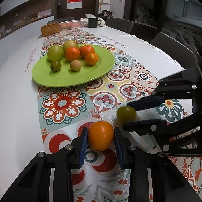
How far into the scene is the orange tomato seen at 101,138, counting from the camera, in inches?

3.7 inches

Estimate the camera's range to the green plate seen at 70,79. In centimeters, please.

17.4 centimeters

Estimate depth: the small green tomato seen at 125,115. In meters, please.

0.120 meters

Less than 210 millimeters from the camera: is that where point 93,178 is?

yes

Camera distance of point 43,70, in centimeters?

19.8 centimeters

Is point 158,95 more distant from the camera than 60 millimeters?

yes

